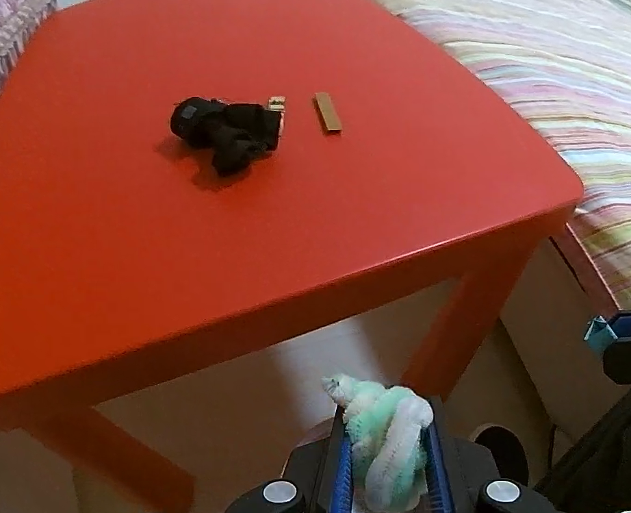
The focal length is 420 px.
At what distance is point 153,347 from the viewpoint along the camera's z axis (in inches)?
8.13

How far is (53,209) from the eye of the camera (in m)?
0.26

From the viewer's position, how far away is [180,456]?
0.59 metres

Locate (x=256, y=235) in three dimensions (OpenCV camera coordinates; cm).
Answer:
(-3.5, -1.3, 25.2)

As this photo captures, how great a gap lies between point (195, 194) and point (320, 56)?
23.6 cm

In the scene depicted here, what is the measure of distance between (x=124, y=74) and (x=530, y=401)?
2.587 ft

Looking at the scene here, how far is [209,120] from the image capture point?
28.1 centimetres

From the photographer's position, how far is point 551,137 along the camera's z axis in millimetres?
485

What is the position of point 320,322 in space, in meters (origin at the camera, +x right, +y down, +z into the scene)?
(0.003, 0.040, 0.256)

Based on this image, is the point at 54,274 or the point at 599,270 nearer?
the point at 54,274

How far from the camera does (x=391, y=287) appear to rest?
0.26 m

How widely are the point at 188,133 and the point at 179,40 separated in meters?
0.24

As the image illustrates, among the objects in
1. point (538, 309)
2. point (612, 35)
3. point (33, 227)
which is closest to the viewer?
point (33, 227)

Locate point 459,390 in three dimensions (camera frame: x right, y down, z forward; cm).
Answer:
(24.5, 23.0, 66.8)

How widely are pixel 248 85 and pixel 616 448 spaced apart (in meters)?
0.47

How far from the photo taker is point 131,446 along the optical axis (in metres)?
0.40

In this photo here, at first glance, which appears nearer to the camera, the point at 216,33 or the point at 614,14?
the point at 216,33

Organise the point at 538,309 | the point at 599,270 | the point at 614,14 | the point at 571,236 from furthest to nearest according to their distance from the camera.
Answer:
the point at 614,14 > the point at 538,309 > the point at 571,236 > the point at 599,270

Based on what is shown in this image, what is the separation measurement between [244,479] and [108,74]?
0.57 meters

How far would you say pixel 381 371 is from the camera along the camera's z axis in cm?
69.8

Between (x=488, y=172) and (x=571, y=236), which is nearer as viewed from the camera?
(x=488, y=172)

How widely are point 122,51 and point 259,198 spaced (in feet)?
1.07

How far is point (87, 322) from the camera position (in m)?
0.21
